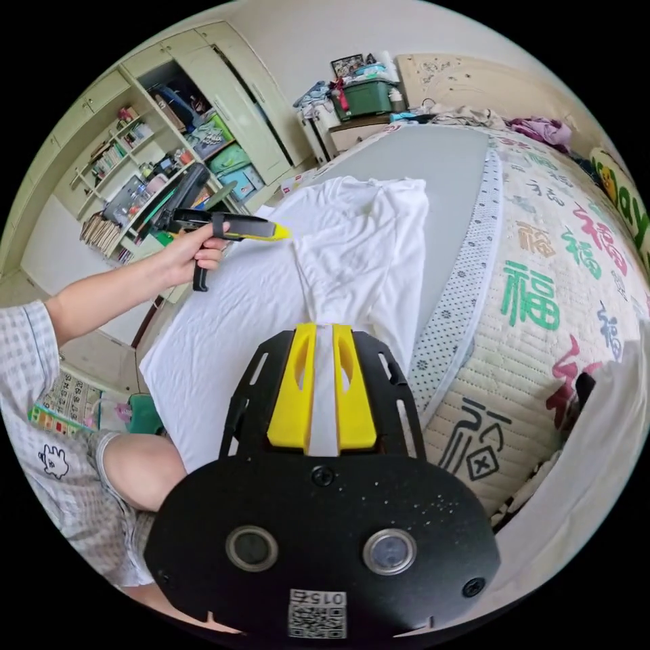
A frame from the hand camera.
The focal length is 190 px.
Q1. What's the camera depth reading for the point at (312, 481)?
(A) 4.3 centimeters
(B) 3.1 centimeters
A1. A

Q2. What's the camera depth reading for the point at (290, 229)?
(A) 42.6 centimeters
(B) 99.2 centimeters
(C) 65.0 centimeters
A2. A

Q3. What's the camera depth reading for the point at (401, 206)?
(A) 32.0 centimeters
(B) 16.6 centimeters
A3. A

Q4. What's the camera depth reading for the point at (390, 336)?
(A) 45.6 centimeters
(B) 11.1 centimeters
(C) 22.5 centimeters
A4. C

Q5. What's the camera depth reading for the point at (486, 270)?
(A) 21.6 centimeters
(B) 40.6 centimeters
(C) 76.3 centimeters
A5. A

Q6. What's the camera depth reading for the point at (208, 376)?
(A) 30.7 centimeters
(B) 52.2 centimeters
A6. A

